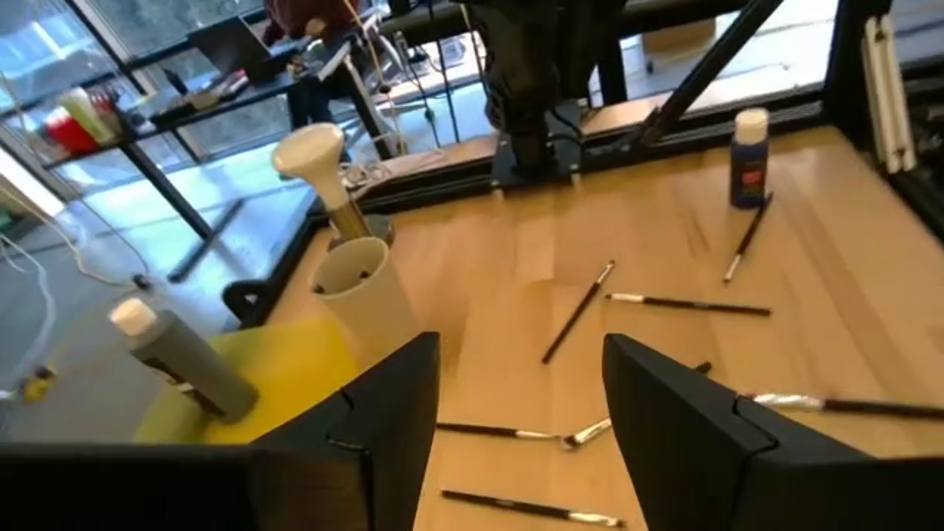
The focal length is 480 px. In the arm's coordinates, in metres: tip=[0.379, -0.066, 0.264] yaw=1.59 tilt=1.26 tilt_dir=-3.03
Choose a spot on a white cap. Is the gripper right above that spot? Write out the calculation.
White cap: pixel (133, 316)
Spot straight below the gripper: below the image
Gap right in the image: about -0.362 m
Gap up in the image: about 0.230 m
Image right, in the arm's axes = (cos(yaw), sin(yaw)) = (cos(1.59), sin(1.59)) = (-0.019, 1.000)
Image up, in the arm's axes = (-sin(yaw), cos(yaw)) = (-1.000, -0.019)
Move = gap right * image right + gap up * image up = -0.362 * (-0.019, 1.000) + 0.230 * (-1.000, -0.019) = (-0.223, -0.366) m
Target = tip + move = (0.379, -0.066) + (-0.223, -0.366) = (0.156, -0.432) m
Distance to move = sqrt((-0.223)^2 + (-0.366)^2) = 0.429 m
Lined up (within 0.02 m)? 0.429 >= 0.02, so no
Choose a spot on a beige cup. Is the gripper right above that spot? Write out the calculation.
Beige cup: pixel (369, 289)
Spot straight below the gripper: below the image
Gap right in the image: about -0.162 m
Gap up in the image: about 0.259 m
Image right, in the arm's axes = (cos(yaw), sin(yaw)) = (cos(1.59), sin(1.59)) = (-0.019, 1.000)
Image up, in the arm's axes = (-sin(yaw), cos(yaw)) = (-1.000, -0.019)
Move = gap right * image right + gap up * image up = -0.162 * (-0.019, 1.000) + 0.259 * (-1.000, -0.019) = (-0.256, -0.167) m
Target = tip + move = (0.379, -0.066) + (-0.256, -0.167) = (0.123, -0.233) m
Distance to move = sqrt((-0.256)^2 + (-0.167)^2) = 0.306 m
Lined up (within 0.02 m)? 0.306 >= 0.02, so no
